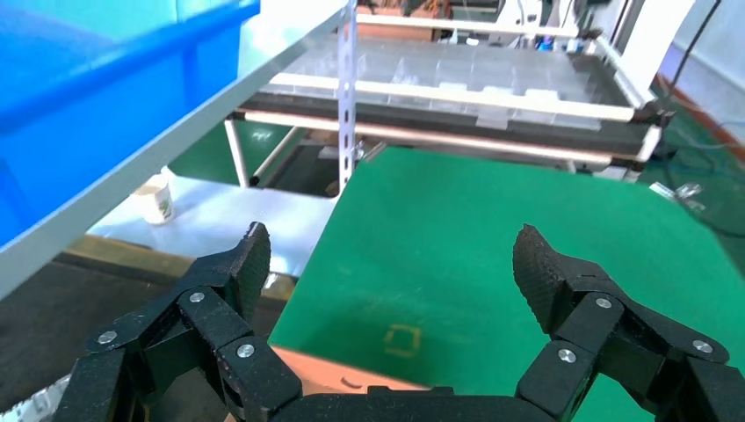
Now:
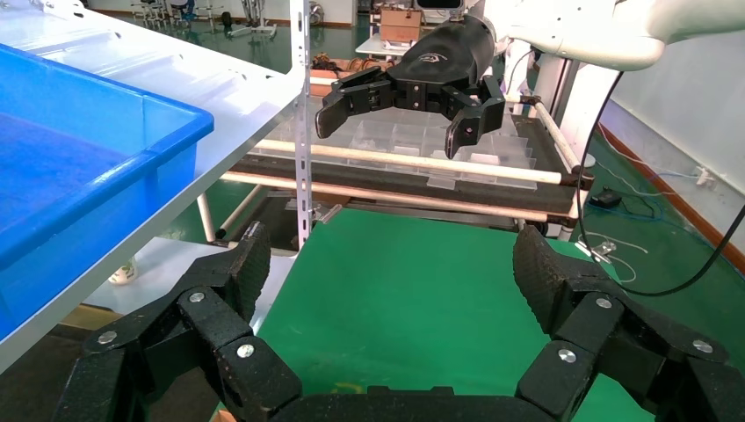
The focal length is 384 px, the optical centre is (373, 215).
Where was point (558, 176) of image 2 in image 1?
[629, 112]
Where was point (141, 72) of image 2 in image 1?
out of view
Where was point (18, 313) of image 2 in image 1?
[35, 206]
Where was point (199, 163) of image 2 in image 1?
[241, 64]
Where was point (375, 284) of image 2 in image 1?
[427, 224]
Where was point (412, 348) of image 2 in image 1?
[472, 291]
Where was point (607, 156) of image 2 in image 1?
hidden
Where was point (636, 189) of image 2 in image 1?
[694, 141]
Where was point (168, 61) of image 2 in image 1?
out of view
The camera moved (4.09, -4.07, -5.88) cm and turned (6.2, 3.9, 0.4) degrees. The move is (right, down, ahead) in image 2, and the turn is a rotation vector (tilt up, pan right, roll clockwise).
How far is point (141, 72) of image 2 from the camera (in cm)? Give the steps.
Same point in image 1: out of view, so can't triangulate
Depth by eye ≈ 54.6 cm
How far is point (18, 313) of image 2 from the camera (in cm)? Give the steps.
Same point in image 1: (35, 206)
Lens distortion: small
Without the rotation = (35, 206) rotated by (-6.2, -3.9, -0.4) degrees = (-16, 251)
Disparity in y = 251 - 313 = -62 px
Pixels from centre = 251 - 215 = 36 px
Depth = (focal length · move down - pixels from centre · move ahead) / disparity = (384 · (-4.07) - 36 · (-5.88)) / (-62) = (-1562.88 - (-211.68)) / (-62) = -1351.2 / (-62) = 21.8 cm
